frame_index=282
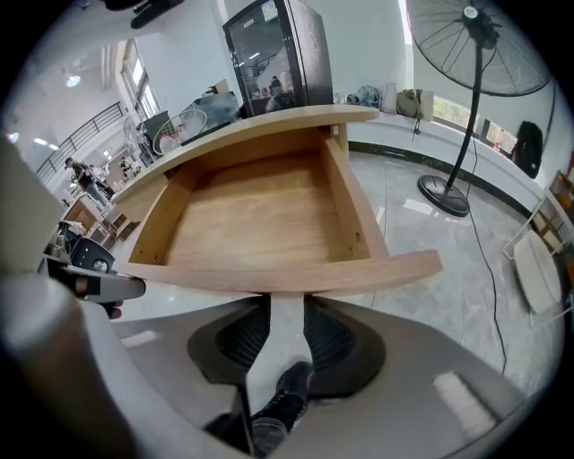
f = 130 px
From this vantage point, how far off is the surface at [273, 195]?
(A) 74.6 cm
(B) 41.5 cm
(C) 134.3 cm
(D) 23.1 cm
D
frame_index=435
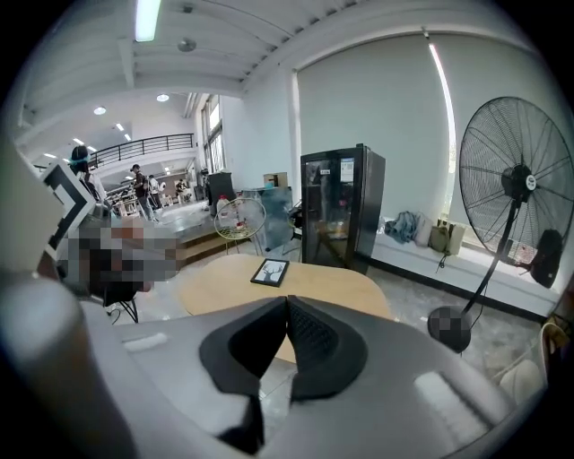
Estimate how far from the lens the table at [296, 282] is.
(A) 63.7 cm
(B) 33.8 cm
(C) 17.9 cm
A
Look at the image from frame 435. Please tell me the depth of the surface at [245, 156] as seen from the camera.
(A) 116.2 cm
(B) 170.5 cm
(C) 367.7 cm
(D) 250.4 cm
D
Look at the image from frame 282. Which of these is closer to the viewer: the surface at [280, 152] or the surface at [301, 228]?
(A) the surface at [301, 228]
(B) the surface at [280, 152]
A
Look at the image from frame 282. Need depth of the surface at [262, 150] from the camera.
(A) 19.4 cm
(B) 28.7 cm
B
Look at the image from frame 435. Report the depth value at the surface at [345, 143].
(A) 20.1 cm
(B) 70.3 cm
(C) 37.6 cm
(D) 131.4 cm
D
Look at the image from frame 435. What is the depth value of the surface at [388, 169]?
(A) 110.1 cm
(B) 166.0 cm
A
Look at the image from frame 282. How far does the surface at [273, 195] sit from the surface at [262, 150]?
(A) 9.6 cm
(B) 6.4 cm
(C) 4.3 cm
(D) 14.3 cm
D
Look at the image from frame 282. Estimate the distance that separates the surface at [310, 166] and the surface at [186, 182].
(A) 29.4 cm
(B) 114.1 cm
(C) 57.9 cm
A
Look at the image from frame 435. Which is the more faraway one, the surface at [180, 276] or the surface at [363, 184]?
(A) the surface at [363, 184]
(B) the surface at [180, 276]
B
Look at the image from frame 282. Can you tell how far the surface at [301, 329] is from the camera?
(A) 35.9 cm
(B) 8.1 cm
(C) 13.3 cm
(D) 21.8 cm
A
